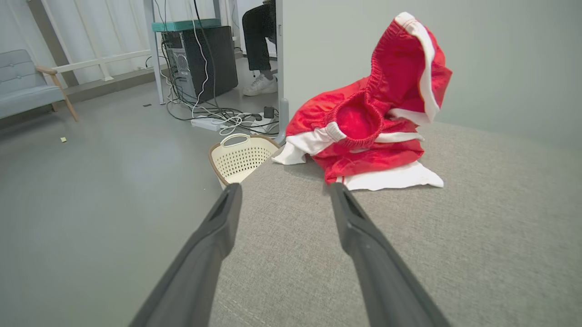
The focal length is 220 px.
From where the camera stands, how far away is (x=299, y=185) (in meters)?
0.29

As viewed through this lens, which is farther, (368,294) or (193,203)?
(193,203)

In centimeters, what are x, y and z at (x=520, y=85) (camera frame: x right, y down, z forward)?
(59.6, -23.1, 54.0)

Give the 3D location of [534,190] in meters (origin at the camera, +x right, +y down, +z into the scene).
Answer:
(0.290, 0.019, 0.248)

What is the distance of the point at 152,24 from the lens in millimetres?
1305

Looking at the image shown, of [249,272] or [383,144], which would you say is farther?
[383,144]

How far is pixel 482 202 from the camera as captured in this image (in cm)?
23.6

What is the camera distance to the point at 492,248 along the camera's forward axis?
193 millimetres

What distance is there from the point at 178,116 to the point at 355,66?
54.00 inches

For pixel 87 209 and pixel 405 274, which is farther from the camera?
pixel 87 209

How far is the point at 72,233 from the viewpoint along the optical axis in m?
0.83

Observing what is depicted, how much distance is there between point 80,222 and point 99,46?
2.01 m

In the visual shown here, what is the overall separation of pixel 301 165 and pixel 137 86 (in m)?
2.65

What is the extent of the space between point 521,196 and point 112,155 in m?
1.66

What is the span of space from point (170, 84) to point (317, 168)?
1.82 meters

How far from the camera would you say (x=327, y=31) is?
71.6 centimetres

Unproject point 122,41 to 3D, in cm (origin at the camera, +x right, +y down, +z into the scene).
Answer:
(-164.1, -129.9, 208.5)

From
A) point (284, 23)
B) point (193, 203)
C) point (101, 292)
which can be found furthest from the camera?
point (193, 203)

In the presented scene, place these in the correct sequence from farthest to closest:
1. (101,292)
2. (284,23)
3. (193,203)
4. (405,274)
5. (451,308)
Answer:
(193,203), (284,23), (101,292), (451,308), (405,274)

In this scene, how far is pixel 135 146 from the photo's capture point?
134.9 centimetres

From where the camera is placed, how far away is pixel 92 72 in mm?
2078

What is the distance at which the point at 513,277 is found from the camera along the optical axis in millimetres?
172

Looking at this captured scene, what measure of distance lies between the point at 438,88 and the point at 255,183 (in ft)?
0.81
